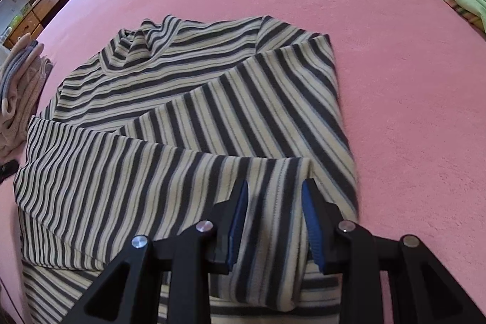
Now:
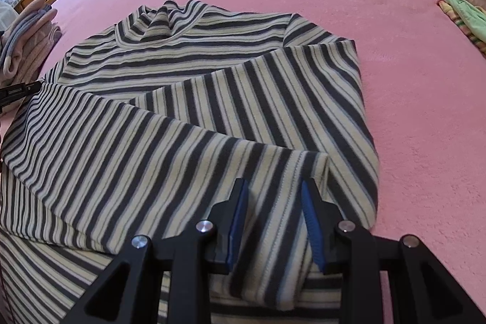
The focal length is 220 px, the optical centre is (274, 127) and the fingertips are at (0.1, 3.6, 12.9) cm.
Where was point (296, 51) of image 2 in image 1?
[268, 57]
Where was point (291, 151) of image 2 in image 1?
[275, 160]
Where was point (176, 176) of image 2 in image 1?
[175, 199]
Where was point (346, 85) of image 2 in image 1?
[319, 85]
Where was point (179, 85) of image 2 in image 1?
[162, 108]
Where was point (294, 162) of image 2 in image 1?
[278, 171]
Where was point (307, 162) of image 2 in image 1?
[290, 170]
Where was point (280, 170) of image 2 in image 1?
[267, 180]
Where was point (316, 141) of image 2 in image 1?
[293, 148]
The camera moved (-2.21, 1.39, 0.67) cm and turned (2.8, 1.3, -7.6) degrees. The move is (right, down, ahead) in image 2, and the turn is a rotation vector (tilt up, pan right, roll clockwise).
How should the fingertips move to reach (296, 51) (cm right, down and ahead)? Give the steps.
Same point in image 1: (268, 57)
Lens distortion: small
With the camera's turn undone = (268, 57) rotated by (-2.8, -1.3, 7.6) degrees = (272, 68)
Shift in x = 272 − 296 = -24 px
Pixels from centre = 272 − 274 = -2 px
Depth = (focal length × move right − pixels from centre × move ahead) ÷ shift = (220 × (-2.21) − (-2) × 0.67) ÷ (-24) = (-486.2 − (-1.34)) ÷ (-24) = -484.86 ÷ (-24) = 20.2 cm
Right of the camera ≈ 2.1 cm
Down from the camera ≈ -7.3 cm
Offset = (right, down, depth) − fingertips = (2.1, -7.3, 20.2) − (0.1, 3.6, 12.9) = (2.0, -10.9, 7.3) cm
Would closing now pinch that exact spot? no
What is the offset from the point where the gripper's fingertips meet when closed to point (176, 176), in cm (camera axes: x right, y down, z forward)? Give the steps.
Same point in image 1: (175, 199)
Lens distortion: too large to triangulate
Estimated depth ≈ 13.6 cm
Right of the camera ≈ -6.7 cm
Down from the camera ≈ 3.3 cm
Offset = (right, down, depth) − fingertips = (-6.7, 3.3, 13.6) − (0.1, 3.6, 12.9) = (-6.8, -0.3, 0.7) cm
Would closing now pinch that exact spot? no
